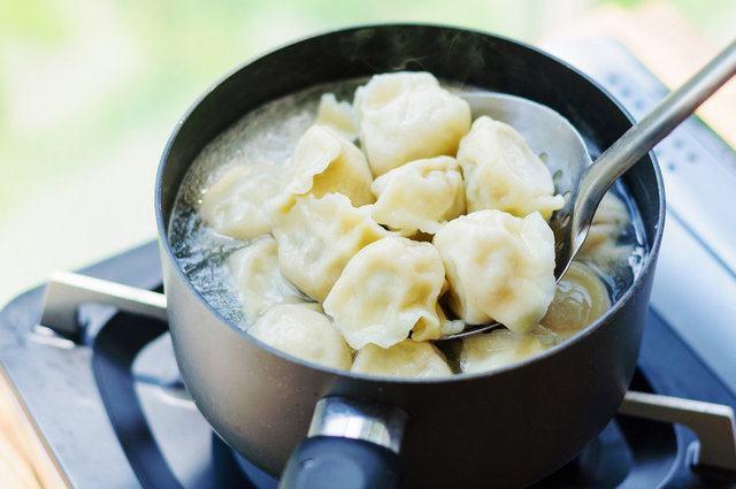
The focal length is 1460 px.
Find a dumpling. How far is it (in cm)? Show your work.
Location: (498, 267)
Edges: (458, 218), (541, 318)
Apparent span = sqrt((541 - 458)^2 + (318 - 218)^2) = 130 px
Real span ≈ 4.8 cm
Depth = focal length * real span / apparent span = 1460 * 4.8 / 130 = 53.9 cm
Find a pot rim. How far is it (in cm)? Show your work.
Location: (382, 377)
Edges: (154, 188), (654, 253)
Apparent span = sqrt((654 - 154)^2 + (253 - 188)^2) = 504 px
Real span ≈ 17.5 cm
Depth = focal length * real span / apparent span = 1460 * 17.5 / 504 = 50.7 cm
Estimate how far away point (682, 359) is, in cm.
62.0
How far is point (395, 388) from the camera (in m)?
0.476
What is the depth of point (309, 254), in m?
0.568
